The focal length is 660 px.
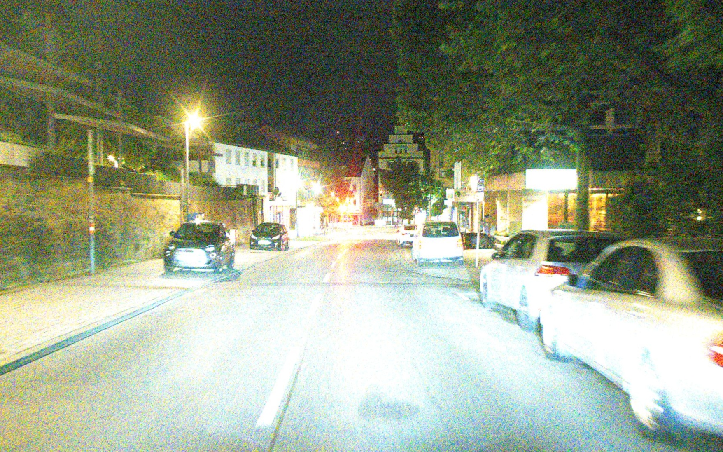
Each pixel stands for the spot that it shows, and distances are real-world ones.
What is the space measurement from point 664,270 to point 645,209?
35.7 feet

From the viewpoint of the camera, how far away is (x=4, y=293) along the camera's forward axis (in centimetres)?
1362

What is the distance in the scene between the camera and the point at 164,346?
336 inches

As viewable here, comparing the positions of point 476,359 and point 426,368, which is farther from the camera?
point 476,359

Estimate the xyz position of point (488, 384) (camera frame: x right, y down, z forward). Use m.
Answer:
(1.23, 1.46, 6.43)

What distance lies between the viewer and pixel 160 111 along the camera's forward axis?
68624 mm

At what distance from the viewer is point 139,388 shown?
20.8 feet

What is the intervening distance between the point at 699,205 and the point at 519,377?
27.8 ft

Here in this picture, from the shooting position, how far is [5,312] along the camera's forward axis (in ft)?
35.6

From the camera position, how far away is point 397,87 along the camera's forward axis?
75.4ft

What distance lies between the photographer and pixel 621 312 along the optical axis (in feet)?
18.3

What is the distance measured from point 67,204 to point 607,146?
21.5 metres

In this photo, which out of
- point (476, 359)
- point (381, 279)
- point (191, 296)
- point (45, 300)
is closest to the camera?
point (476, 359)

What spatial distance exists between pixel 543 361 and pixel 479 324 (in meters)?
2.70

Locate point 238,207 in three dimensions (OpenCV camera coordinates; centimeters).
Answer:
(-826, -121, 4480)

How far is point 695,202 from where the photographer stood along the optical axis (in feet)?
43.1

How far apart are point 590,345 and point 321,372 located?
3.18 metres

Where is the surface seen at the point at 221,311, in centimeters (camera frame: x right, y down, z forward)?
(-249, 145, 1191)

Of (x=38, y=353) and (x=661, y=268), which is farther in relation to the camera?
(x=38, y=353)

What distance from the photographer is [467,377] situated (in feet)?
22.3

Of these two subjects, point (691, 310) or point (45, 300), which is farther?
point (45, 300)

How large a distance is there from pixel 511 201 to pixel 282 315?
72.3 feet

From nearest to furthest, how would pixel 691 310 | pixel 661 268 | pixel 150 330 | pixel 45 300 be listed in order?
pixel 691 310, pixel 661 268, pixel 150 330, pixel 45 300
